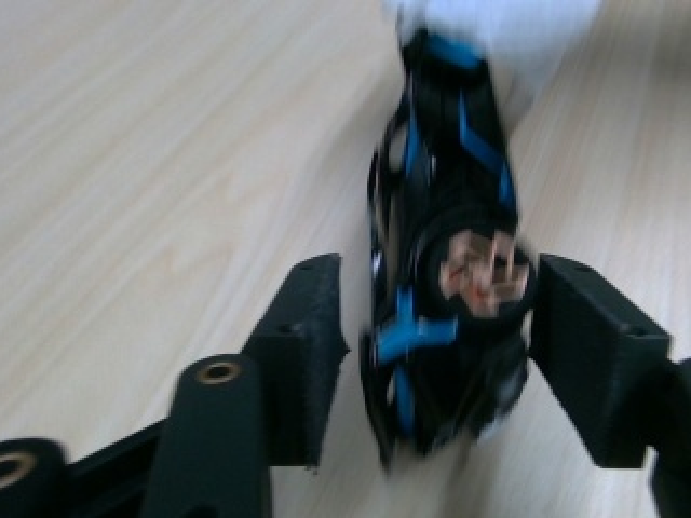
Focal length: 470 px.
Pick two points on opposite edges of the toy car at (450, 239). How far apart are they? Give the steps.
Physical size ≈ 9.5 cm
Opposite edges: (443, 441), (458, 44)
Size in the image = √((458 − 443)² + (441 − 44)²) = 397 px
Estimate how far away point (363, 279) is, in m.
0.166
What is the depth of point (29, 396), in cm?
14.9
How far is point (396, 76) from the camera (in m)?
0.227
